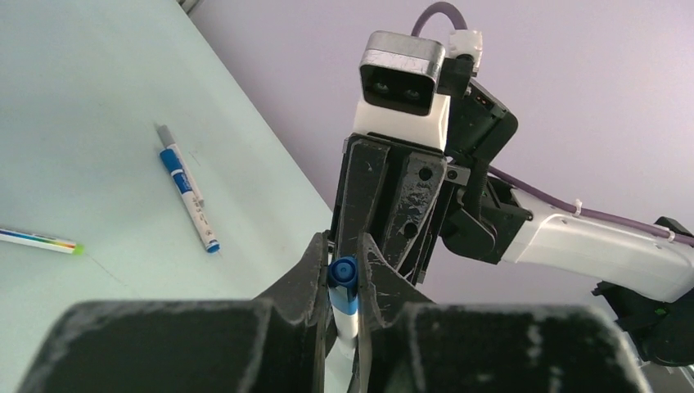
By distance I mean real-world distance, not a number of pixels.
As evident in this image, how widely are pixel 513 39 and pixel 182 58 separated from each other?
56.2 centimetres

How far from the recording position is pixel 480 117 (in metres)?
0.26

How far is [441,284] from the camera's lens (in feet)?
2.60

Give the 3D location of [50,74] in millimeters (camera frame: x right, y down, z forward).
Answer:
(-322, -132, 375)

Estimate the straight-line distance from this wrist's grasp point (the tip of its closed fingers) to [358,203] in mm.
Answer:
50

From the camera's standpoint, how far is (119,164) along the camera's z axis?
38.6 cm

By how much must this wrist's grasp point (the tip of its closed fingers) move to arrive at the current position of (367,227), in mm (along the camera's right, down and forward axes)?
(13, -1, 47)

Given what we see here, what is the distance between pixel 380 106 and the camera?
0.20 metres

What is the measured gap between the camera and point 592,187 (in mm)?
650

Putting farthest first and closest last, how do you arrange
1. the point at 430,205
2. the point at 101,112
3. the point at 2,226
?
1. the point at 101,112
2. the point at 2,226
3. the point at 430,205

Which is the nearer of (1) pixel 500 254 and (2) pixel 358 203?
(2) pixel 358 203

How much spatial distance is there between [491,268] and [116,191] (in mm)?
690

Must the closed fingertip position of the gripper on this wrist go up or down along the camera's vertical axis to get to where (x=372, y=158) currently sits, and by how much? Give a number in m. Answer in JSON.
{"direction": "up", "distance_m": 0.039}

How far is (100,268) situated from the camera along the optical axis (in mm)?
315

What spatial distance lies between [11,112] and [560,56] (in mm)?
739

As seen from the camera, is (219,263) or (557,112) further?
(557,112)

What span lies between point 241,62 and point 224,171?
308 millimetres

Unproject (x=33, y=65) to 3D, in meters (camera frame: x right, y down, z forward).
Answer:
(-0.330, -0.137, 0.365)

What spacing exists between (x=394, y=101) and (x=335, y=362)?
419mm

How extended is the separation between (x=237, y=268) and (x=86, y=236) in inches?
6.65

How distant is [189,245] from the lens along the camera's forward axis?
406 mm

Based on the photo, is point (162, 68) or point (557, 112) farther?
point (557, 112)

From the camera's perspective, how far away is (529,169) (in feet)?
2.18

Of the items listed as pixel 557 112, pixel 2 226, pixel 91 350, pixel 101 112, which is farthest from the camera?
pixel 557 112

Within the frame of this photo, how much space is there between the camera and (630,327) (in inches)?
13.86

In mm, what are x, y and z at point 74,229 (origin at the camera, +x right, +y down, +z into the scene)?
(-249, 29, 315)

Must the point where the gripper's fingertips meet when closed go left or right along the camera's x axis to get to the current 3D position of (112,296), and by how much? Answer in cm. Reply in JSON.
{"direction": "left", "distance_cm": 20.9}
